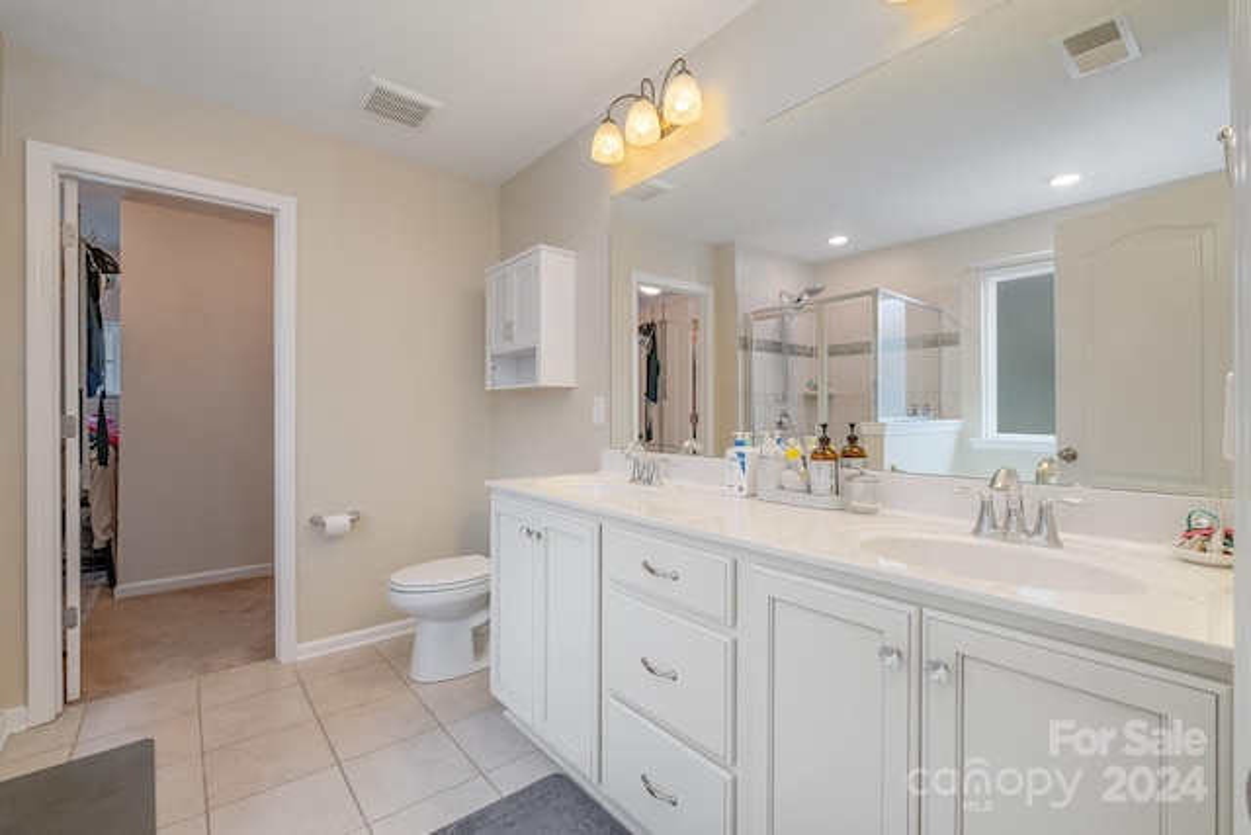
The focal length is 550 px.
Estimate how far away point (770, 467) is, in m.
1.739
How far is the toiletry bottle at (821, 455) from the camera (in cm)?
157.3
